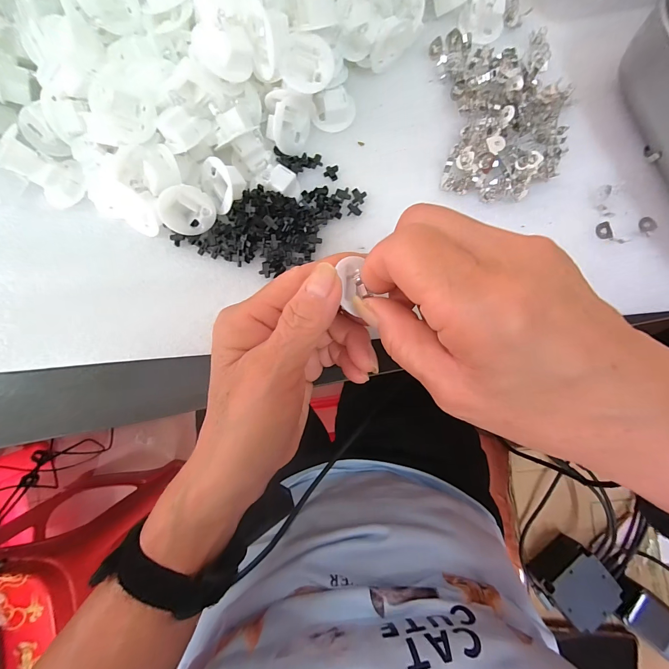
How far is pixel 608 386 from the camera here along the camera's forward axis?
10.3 centimetres

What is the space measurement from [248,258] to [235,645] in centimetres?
25.3

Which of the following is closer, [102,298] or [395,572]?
[102,298]

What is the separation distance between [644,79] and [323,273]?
0.833ft

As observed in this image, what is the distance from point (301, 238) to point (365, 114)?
0.105 meters

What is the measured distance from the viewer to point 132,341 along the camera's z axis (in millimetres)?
212

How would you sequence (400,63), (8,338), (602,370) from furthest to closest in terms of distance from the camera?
(400,63), (8,338), (602,370)

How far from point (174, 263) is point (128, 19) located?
0.150 m

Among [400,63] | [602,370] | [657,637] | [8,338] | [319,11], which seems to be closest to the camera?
[602,370]

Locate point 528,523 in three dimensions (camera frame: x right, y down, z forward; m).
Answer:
(0.280, 0.273, 0.463)

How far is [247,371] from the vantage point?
143 mm

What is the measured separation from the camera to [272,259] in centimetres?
21.2

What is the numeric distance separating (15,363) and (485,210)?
1.082ft

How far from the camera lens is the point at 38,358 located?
0.684 feet

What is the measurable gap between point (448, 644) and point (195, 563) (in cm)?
14.9

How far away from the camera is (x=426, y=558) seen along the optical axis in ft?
0.835

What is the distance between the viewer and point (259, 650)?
7.82 inches

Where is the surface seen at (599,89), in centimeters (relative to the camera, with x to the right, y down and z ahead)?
(19.1, -17.7, 23.2)

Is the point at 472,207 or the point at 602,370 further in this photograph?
the point at 472,207

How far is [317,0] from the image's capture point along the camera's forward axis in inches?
7.02

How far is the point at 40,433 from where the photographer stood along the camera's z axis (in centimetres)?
21.4

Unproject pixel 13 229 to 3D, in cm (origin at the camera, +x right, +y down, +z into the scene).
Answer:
(-21.5, -7.0, 21.4)
